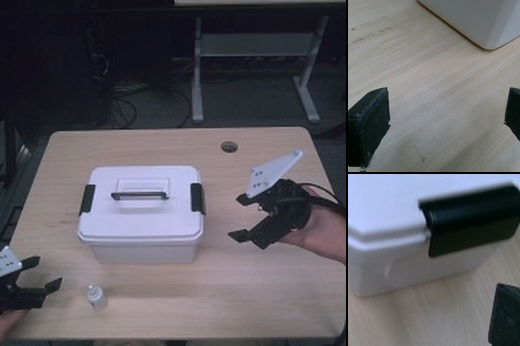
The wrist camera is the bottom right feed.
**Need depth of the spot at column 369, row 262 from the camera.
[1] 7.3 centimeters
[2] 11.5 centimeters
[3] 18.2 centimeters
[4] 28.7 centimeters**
3

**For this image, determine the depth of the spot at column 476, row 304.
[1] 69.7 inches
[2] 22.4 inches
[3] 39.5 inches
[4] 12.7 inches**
4

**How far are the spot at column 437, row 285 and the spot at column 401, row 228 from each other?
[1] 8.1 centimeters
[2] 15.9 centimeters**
2

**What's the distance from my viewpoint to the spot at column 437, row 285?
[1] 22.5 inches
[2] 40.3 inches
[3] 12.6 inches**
3

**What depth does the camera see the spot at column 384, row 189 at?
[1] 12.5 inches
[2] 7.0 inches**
2

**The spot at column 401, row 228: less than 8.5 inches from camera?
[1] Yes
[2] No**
1

